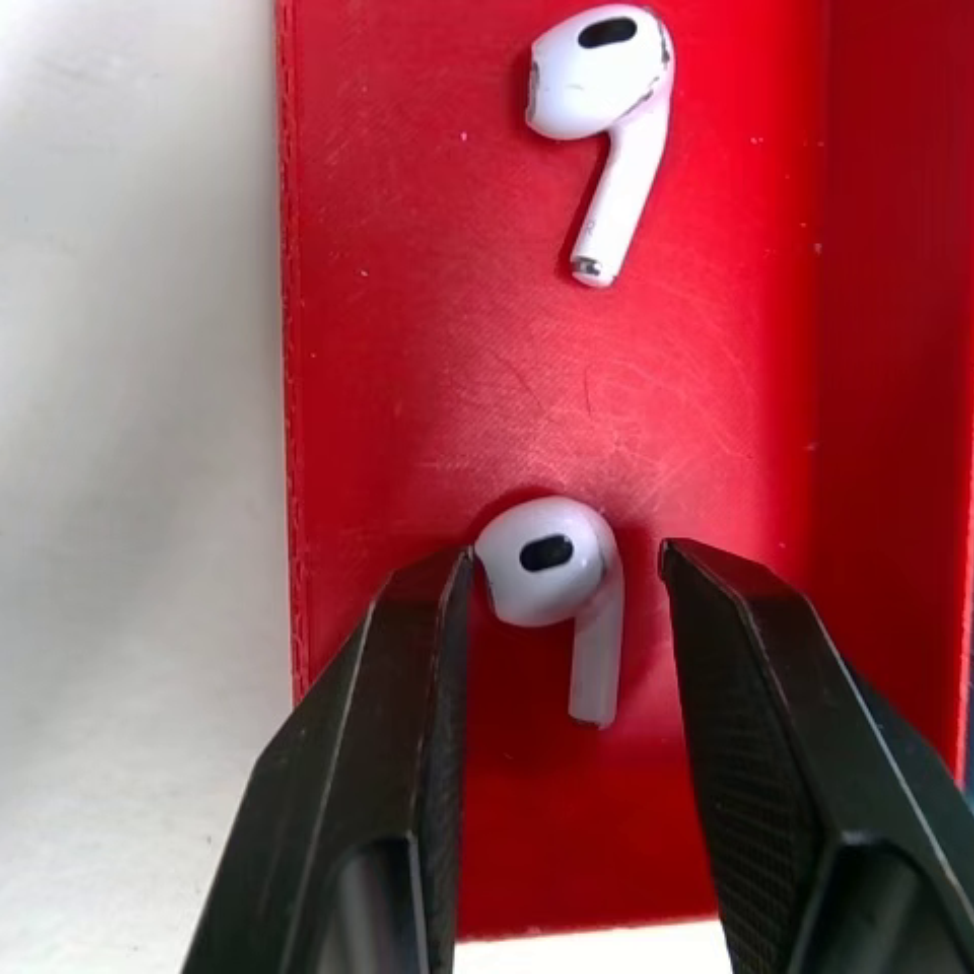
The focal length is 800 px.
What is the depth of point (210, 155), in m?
0.106
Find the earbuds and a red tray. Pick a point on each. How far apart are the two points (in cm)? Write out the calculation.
Earbuds: at (536, 563), depth ≈ 10.4 cm
Red tray: at (774, 303), depth ≈ 11.8 cm
Offset across the image ≈ 5.1 cm
Depth offset = 11.8 - 10.4 = 1.4 cm
Distance = sqrt(offset across the image^2 + depth offset^2) = sqrt(5.1^2 + 1.4^2) = 5.3 cm
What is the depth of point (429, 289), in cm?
10.8
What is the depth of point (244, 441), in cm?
11.0
